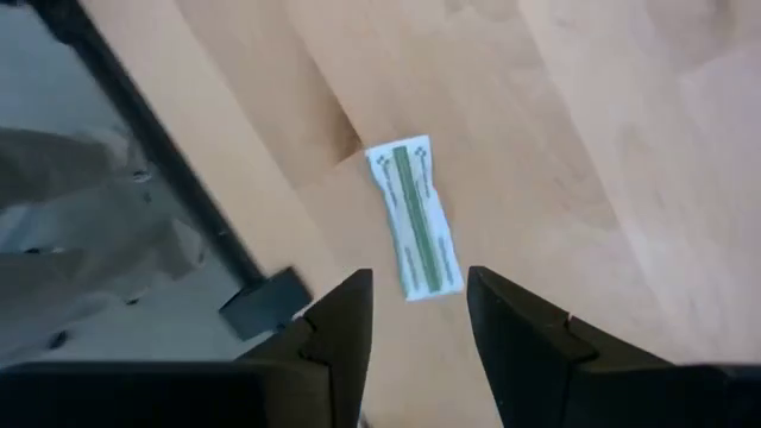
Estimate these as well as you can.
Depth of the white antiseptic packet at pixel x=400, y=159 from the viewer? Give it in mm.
200 millimeters.

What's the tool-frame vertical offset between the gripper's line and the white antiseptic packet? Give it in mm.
Up: 14 millimeters.

